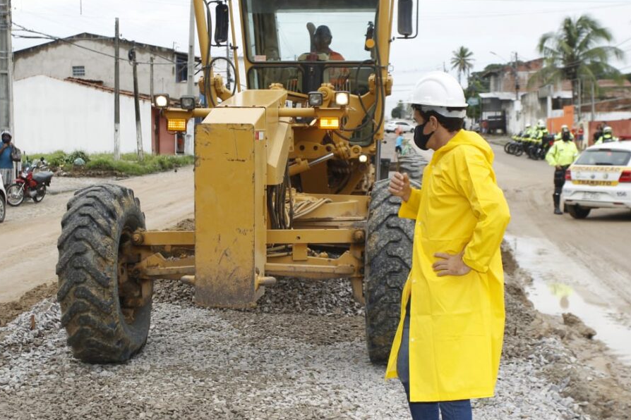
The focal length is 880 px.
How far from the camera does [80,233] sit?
654cm

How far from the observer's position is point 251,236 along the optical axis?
241 inches

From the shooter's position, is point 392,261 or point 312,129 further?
point 312,129

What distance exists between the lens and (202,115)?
7.76 meters

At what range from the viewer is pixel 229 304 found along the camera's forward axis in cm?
609

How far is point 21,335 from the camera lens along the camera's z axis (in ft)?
25.4

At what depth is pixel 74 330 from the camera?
258 inches

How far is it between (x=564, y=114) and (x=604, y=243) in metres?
49.7

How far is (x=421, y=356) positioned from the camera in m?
3.94

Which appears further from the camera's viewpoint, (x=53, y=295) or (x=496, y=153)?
(x=496, y=153)

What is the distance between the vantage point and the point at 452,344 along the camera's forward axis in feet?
12.7

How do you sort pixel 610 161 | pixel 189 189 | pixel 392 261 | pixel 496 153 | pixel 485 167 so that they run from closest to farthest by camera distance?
pixel 485 167 < pixel 392 261 < pixel 610 161 < pixel 189 189 < pixel 496 153

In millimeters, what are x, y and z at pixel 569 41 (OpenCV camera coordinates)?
(16424, -10867, 56910)

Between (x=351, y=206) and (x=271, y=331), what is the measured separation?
1.66 m

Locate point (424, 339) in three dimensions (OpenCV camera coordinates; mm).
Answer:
(486, 577, 3940)

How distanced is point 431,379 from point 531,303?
6.84 m

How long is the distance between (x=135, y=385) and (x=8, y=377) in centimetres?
98

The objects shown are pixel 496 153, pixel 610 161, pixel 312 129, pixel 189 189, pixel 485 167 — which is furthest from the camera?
pixel 496 153

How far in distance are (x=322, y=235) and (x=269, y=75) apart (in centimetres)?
368

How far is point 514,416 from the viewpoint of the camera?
569 centimetres

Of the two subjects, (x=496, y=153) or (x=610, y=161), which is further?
(x=496, y=153)

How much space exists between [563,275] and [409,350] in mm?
8815

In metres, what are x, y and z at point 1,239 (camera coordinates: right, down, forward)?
(-5.60, 0.53, 15.76)
